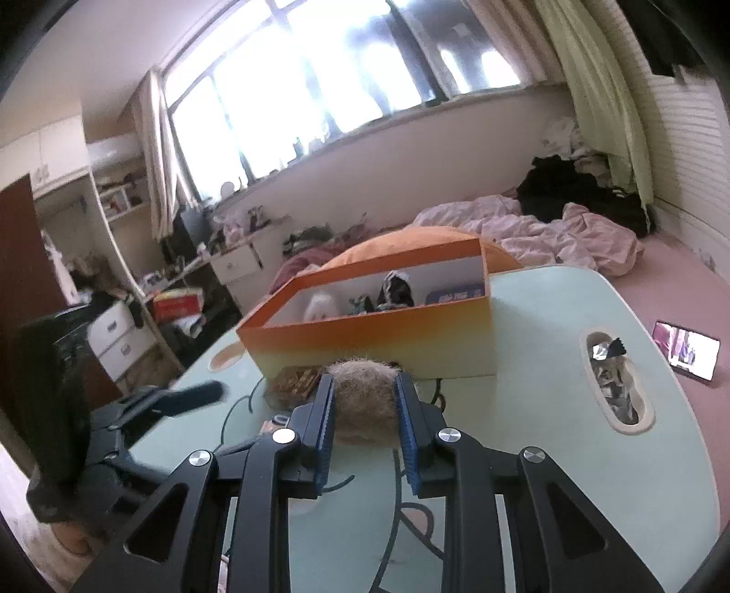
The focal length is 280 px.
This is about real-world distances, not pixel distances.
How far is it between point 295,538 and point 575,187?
122.9cm

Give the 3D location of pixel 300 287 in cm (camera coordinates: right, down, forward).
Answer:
(-8.7, -3.1, 37.1)

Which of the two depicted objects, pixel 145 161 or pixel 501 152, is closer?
pixel 501 152

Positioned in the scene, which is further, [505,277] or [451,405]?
[505,277]

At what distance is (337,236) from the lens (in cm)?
159.3

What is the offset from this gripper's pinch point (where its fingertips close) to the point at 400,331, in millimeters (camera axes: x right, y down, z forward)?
(24, -22, 69)

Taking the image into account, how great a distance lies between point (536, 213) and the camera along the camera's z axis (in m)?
0.801

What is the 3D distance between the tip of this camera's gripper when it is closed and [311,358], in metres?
0.129

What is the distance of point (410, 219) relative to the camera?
4.836 ft

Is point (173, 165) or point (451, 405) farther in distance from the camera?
point (173, 165)

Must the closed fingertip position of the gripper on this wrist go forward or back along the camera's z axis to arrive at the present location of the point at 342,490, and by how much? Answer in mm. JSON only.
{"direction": "forward", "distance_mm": 24}

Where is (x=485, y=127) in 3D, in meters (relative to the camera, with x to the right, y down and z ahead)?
(0.593, -0.902, 1.078)

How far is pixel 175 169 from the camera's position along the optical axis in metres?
1.698

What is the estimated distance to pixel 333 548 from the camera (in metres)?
0.116

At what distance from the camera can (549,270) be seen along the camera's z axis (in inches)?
11.28

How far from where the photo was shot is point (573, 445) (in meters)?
0.117

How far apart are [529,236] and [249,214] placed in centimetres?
167.0

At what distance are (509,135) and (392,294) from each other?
1349 millimetres

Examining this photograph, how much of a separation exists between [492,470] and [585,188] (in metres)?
1.170

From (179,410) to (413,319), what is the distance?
0.184 m

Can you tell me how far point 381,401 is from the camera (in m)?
0.105

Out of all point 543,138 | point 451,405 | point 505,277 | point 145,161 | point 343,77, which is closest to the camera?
point 451,405

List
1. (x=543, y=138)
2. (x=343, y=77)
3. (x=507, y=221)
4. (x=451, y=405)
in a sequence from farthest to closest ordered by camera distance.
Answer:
1. (x=343, y=77)
2. (x=543, y=138)
3. (x=507, y=221)
4. (x=451, y=405)

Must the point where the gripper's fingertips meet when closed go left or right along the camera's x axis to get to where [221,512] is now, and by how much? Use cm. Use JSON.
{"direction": "left", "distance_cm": 4.0}

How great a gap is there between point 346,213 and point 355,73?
35.49 inches

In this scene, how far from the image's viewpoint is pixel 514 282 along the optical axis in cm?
29.3

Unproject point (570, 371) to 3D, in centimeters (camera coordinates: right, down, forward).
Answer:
(14.9, 4.4, 16.2)
